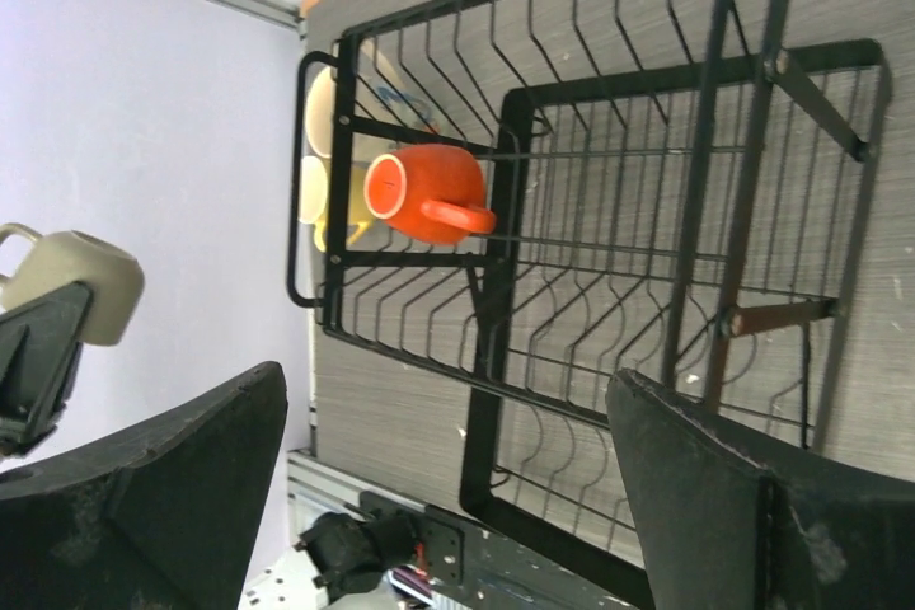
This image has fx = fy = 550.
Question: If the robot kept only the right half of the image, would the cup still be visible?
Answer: no

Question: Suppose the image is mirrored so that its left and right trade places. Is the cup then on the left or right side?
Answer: right

